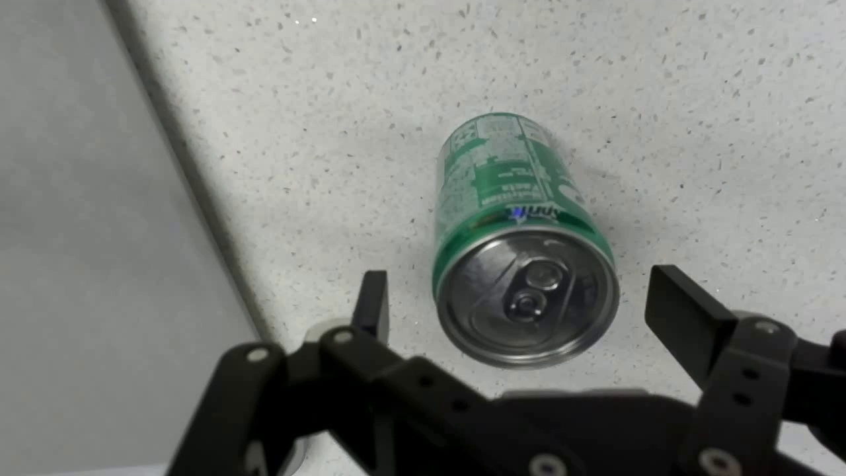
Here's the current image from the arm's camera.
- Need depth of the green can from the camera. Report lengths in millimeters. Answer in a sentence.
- It's about 139 millimeters away.
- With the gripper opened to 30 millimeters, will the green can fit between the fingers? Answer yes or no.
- No.
